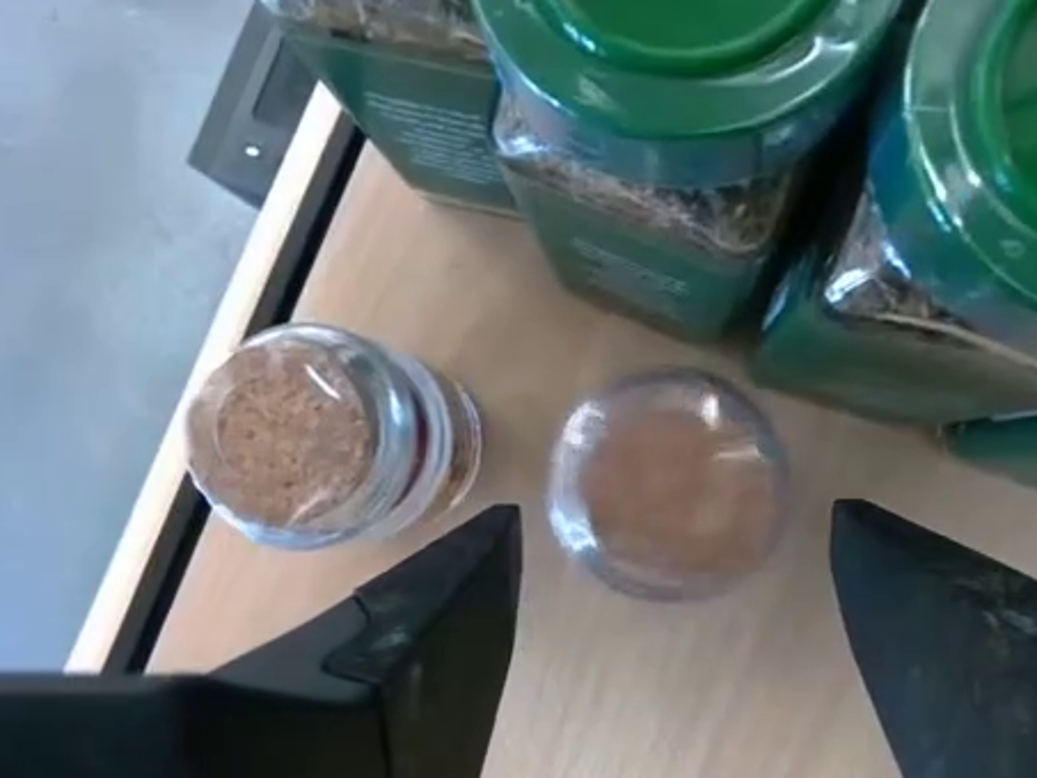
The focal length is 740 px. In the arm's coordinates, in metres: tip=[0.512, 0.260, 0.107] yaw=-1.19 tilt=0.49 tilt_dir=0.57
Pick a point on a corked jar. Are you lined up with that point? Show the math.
Corked jar: at (323, 433)
Where the gripper would land: (685, 524)
Error right in the picture ≈ -0.053 m
Error up in the picture ≈ 0.015 m
Picture right, in the arm's axes = (cos(yaw), sin(yaw)) = (cos(-1.19), sin(-1.19)) = (0.372, -0.928)
Picture up, in the arm's axes = (-sin(yaw), cos(yaw)) = (0.928, 0.372)
Move = error right × picture right + error up × picture up = -0.053 × (0.372, -0.928) + 0.015 × (0.928, 0.372) = (-0.006, 0.055) m
New position = tip + move = (0.512, 0.260) + (-0.006, 0.055) = (0.506, 0.315) m
Length of the move = √((-0.006)² + 0.055²) = 0.055 m
Lined up (within 0.02 m)? 0.055 ≥ 0.02, so no
